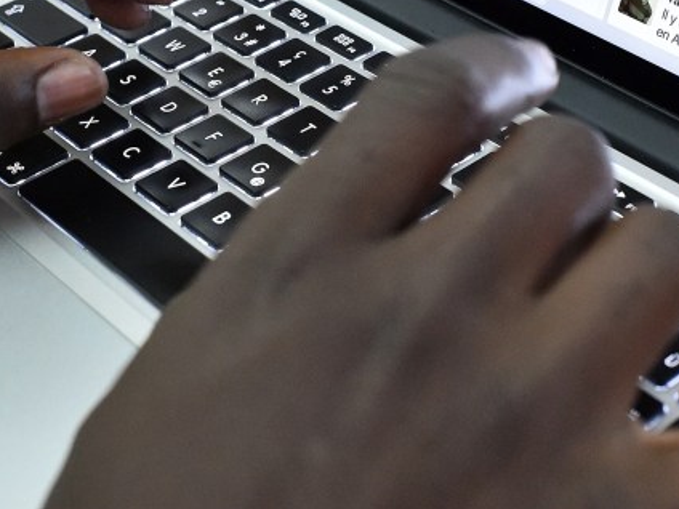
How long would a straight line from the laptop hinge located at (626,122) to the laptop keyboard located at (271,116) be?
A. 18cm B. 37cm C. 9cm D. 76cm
C.
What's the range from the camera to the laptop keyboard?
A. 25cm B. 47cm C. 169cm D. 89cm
B.
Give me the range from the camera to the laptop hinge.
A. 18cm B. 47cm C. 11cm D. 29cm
B.
